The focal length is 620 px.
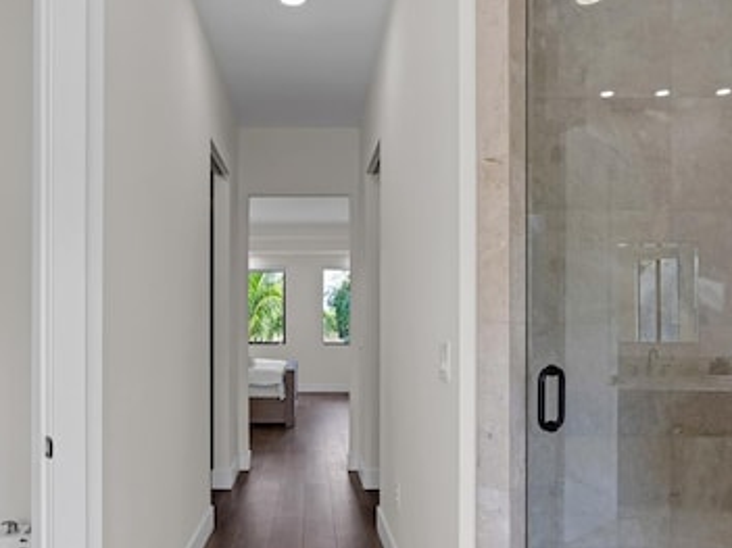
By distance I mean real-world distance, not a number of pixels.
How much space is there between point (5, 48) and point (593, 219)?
2.42m

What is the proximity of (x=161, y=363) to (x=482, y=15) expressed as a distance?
1.62 m

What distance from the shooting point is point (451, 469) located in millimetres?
1818

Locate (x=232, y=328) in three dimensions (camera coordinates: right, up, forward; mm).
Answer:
(-1007, -411, 4522)

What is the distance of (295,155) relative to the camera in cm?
511

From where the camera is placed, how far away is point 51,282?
5.10 feet

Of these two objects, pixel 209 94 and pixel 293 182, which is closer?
pixel 209 94

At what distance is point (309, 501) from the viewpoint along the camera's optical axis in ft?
13.3

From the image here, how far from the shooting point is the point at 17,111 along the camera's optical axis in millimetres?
2533

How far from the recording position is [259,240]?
10370 mm

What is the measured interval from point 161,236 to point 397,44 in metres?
1.41

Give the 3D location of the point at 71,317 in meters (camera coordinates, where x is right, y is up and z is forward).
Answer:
(-0.78, -0.12, 1.57)

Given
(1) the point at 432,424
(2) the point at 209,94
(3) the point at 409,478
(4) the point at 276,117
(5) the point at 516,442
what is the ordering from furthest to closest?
(4) the point at 276,117
(2) the point at 209,94
(3) the point at 409,478
(1) the point at 432,424
(5) the point at 516,442

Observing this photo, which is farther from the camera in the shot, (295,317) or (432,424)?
(295,317)

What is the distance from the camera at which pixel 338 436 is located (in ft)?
21.4

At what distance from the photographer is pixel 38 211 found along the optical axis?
1.58 m

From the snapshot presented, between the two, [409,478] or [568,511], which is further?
[409,478]

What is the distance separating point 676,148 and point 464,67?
30.3 inches

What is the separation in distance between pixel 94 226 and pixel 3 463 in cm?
144

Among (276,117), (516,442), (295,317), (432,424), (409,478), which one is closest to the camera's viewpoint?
(516,442)

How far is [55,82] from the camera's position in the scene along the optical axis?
1611 mm

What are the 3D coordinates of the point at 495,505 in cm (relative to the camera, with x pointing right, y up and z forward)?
(35, -63, 168)

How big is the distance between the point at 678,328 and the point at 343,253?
894cm
